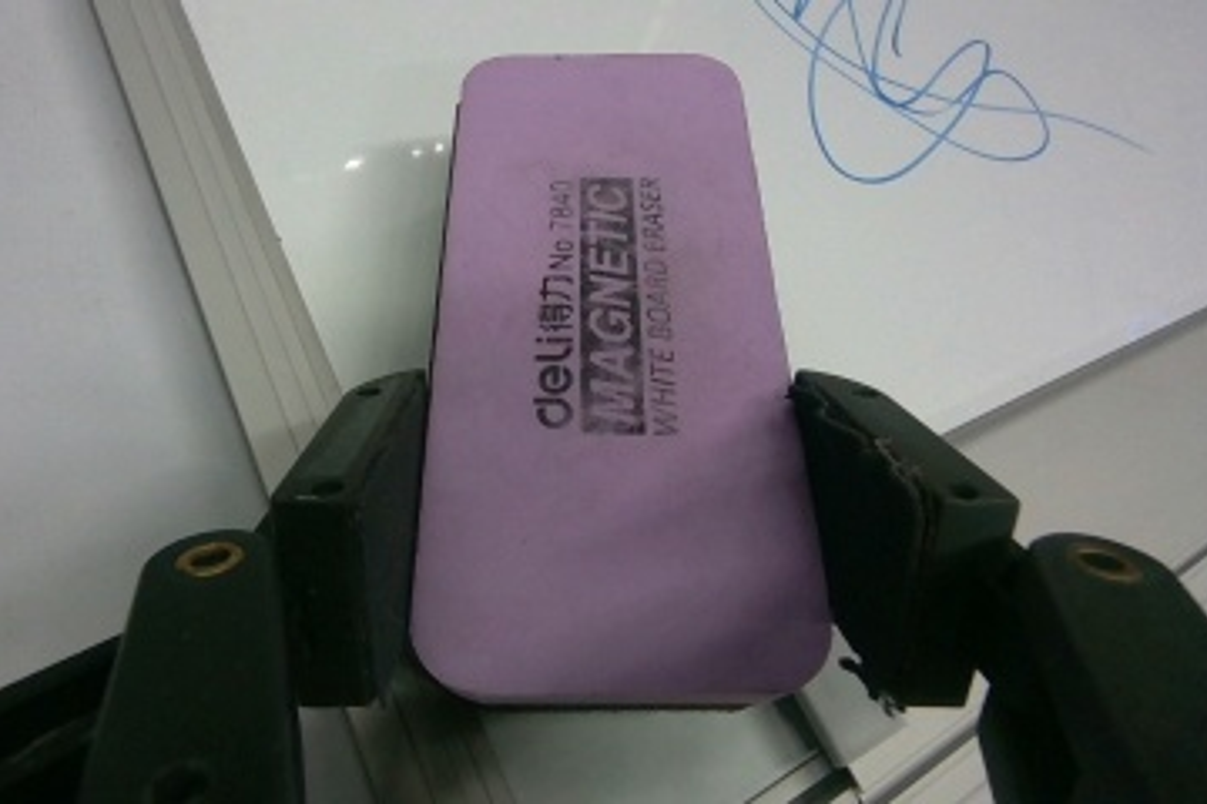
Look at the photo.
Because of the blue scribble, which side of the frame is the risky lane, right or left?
Right.

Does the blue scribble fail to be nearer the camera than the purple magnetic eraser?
Yes.

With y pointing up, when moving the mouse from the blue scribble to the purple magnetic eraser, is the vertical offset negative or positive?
Negative.

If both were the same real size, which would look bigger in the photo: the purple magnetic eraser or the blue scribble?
The purple magnetic eraser.

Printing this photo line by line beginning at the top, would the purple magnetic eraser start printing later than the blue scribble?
Yes.

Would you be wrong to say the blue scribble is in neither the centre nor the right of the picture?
Yes.

